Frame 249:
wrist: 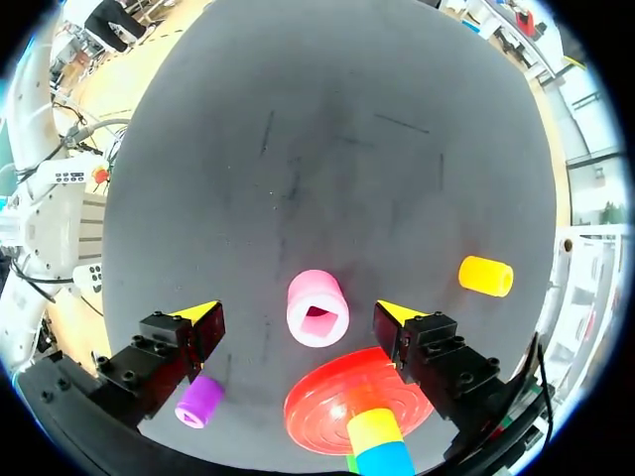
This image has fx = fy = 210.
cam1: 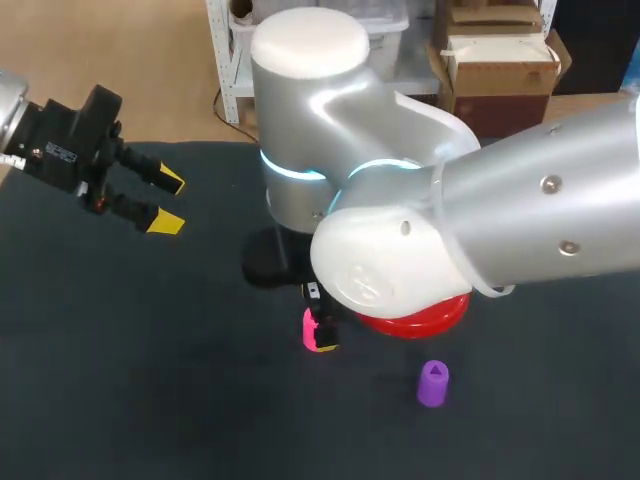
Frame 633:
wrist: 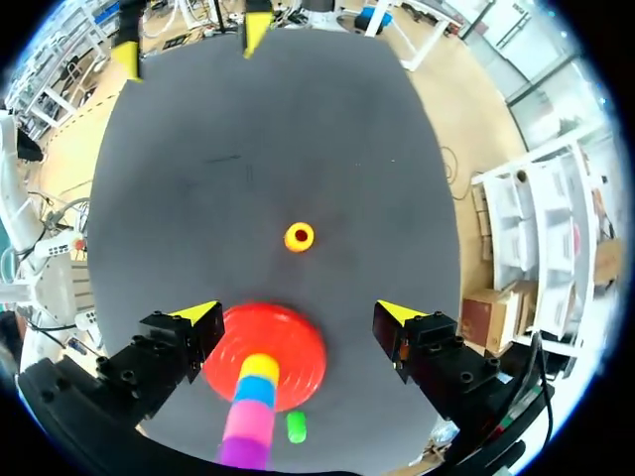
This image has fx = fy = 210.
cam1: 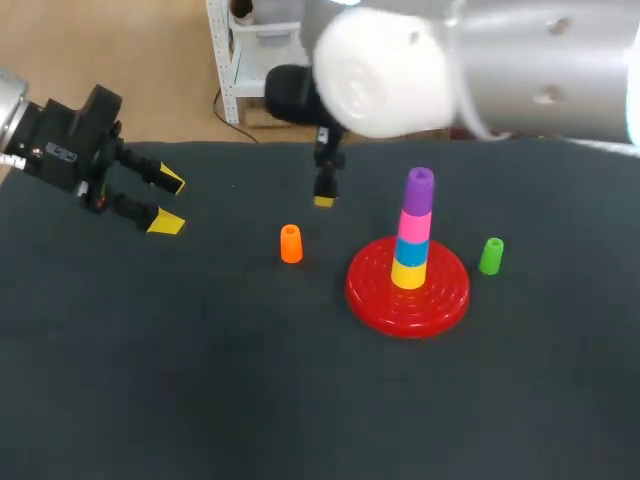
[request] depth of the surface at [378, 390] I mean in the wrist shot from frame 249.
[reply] It's roughly 136 millimeters from the lens.
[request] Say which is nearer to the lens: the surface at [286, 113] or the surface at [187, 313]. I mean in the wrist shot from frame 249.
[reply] The closer one is the surface at [187, 313].
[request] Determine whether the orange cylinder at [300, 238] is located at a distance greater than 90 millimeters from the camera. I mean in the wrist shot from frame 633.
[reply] Yes
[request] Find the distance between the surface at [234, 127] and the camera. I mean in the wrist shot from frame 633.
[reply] It's roughly 278 millimeters from the lens.
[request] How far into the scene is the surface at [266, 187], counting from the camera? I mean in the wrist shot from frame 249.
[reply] I'd say 157 millimeters.
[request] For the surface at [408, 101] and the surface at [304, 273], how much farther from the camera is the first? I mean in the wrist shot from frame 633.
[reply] Estimated 41 millimeters.
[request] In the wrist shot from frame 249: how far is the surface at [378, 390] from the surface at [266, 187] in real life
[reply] About 196 millimeters apart.
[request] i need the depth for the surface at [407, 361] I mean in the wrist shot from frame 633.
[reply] That's 75 millimeters.
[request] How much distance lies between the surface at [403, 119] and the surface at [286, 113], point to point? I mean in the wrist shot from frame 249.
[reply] Straight line: 104 millimeters.
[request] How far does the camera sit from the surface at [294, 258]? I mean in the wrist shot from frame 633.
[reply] The surface at [294, 258] sits about 267 millimeters away.
